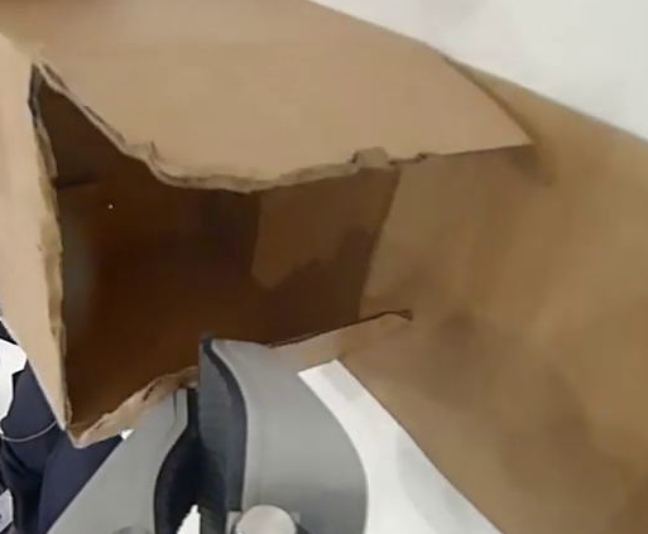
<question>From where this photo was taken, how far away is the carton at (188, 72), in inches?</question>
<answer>The camera is 4.0 inches from the carton at (188, 72).</answer>
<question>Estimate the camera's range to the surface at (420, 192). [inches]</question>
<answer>5.4 inches or so.</answer>
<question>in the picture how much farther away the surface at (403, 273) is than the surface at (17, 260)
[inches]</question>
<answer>Roughly 0.8 inches farther from the camera.</answer>
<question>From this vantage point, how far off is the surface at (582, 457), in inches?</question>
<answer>Looks like 4.4 inches.</answer>
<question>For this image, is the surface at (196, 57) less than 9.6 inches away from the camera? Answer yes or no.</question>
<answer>yes</answer>
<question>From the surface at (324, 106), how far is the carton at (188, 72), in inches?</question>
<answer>Estimated: 0.9 inches.</answer>
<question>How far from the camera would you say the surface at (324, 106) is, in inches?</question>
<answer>That's 4.0 inches.</answer>
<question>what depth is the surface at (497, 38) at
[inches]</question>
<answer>Depth: 4.6 inches.</answer>
